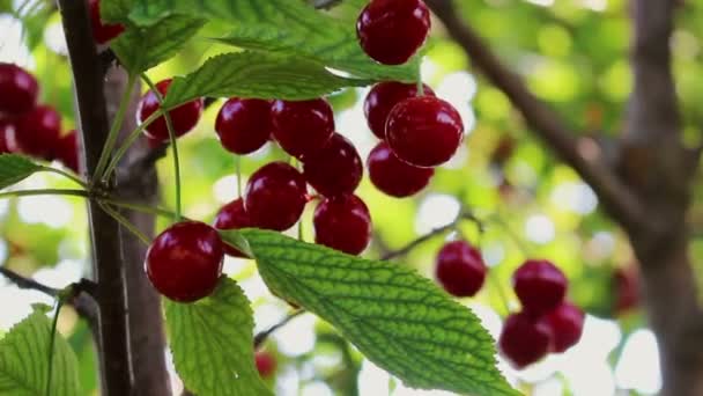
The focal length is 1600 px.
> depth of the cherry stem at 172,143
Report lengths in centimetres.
41.2
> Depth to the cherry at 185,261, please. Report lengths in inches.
15.5
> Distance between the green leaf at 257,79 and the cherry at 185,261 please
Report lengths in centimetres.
4.8
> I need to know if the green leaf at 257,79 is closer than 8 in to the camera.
No.
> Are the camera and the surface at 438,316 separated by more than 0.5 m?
No.
